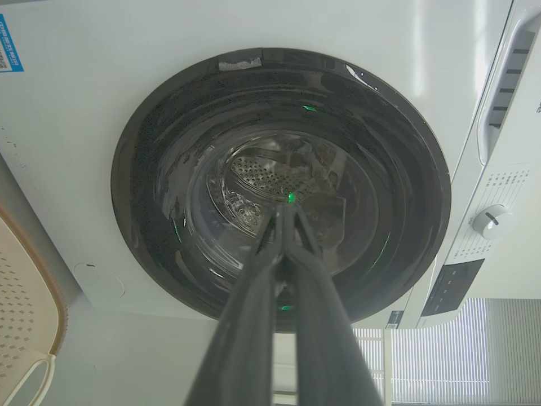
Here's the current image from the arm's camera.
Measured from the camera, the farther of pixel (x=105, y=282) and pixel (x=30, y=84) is pixel (x=105, y=282).
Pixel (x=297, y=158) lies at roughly 44 cm from the camera.
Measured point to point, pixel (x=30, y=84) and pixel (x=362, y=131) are 48 cm apart.
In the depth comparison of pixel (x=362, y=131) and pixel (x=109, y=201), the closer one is pixel (x=362, y=131).
